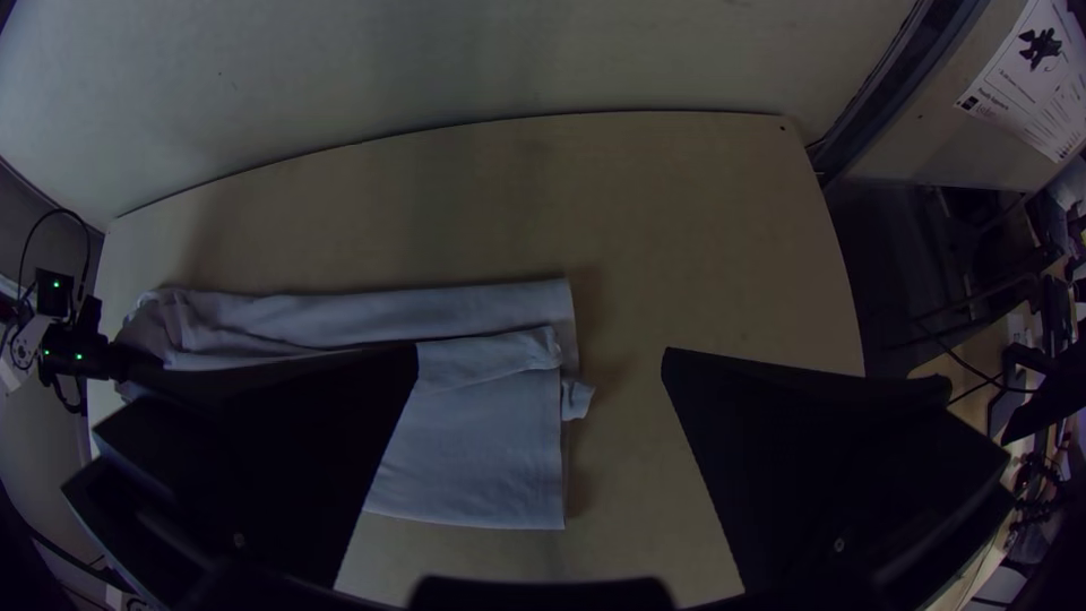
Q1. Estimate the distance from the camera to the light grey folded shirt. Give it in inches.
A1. 11.0 inches

